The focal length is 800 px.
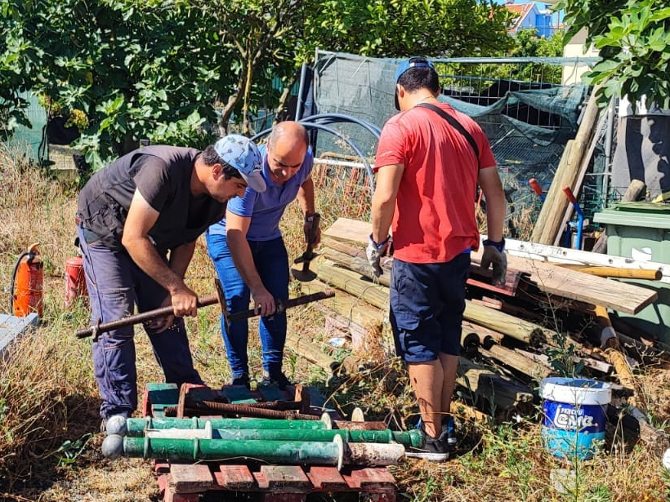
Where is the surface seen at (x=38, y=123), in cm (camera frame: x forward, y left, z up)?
(1372, 518, 223)

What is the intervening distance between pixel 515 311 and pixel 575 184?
2.09m

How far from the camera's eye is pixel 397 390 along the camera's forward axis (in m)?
4.75

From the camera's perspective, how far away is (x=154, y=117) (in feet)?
29.6

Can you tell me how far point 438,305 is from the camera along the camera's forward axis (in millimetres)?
3865

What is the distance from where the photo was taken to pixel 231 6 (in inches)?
385

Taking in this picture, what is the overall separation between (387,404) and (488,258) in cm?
102

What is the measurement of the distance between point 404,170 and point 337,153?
4717 mm

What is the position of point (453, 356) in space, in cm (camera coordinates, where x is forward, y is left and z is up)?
(401, -58, -52)

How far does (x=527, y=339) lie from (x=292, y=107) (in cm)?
694

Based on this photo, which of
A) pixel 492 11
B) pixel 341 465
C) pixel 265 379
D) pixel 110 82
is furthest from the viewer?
pixel 492 11

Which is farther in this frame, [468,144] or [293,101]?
[293,101]

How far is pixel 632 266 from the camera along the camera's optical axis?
501 cm

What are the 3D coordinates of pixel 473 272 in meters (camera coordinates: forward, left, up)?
(4.93, -0.84, -0.13)

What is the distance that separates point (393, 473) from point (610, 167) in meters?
3.78

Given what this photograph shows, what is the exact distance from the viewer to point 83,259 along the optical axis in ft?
12.9

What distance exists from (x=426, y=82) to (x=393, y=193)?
64cm

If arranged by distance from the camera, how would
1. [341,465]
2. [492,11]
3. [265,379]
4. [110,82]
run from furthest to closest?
[492,11] → [110,82] → [265,379] → [341,465]

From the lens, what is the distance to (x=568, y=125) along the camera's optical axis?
731 centimetres

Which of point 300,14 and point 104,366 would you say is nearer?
point 104,366

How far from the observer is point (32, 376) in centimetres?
396

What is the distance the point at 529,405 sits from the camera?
4272 millimetres

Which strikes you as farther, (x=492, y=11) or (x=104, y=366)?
(x=492, y=11)
